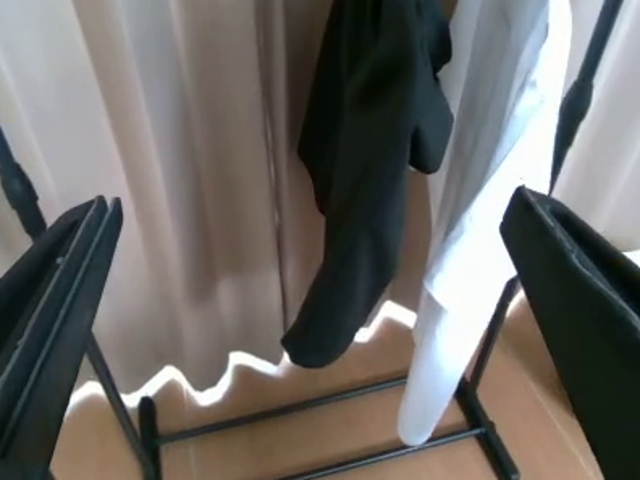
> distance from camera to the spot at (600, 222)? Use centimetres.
126.8 centimetres
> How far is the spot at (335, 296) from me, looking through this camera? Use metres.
0.568 metres
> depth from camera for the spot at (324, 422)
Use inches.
50.9 inches
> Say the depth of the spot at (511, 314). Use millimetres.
1533 millimetres
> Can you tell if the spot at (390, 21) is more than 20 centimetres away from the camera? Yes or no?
yes
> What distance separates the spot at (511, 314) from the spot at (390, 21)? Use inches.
48.6 inches
